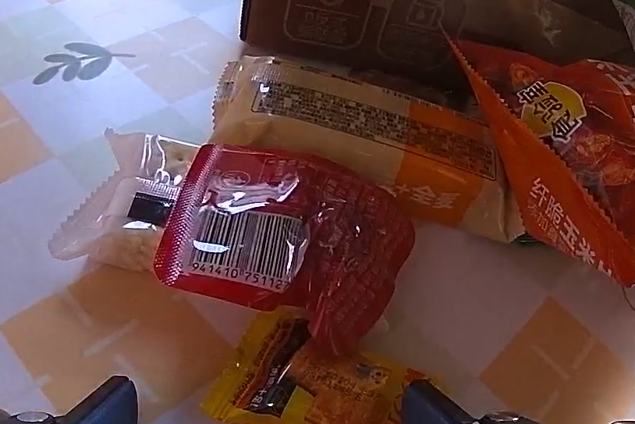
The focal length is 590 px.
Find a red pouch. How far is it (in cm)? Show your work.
Pixel: (264, 231)
Opposite edges: (177, 193), (394, 283)
Size in pixels = √((394 − 177)² + (283 − 193)²) = 235 px
True size ≈ 7.1 cm
Distance = focal length × true size ÷ size in pixels = 590 × 7.1 ÷ 235 = 17.8 cm
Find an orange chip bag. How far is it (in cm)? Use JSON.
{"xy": [615, 171], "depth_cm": 15.8}
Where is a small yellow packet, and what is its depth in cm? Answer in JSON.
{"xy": [282, 386], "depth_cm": 16.5}
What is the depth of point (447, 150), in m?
0.209
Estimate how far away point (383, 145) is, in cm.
20.7
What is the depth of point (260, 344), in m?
0.173
